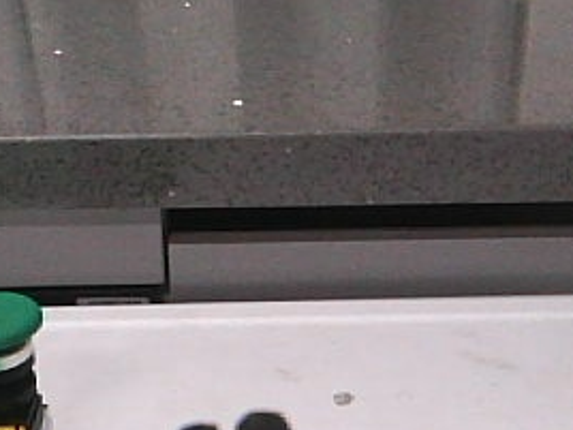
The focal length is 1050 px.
Question: What's the range from the camera to the point at (486, 377), in mm?
Answer: 496

Question: How much distance separates the camera from the point at (334, 302), in mm?
Answer: 561

Question: Determine whether the point at (31, 358) or the point at (178, 257) is closer to the camera.
Answer: point at (31, 358)

Question: The point at (556, 268) is how far from the camera, in mm?
Answer: 570

Question: Depth to the point at (206, 379), please. [mm]
Answer: 493

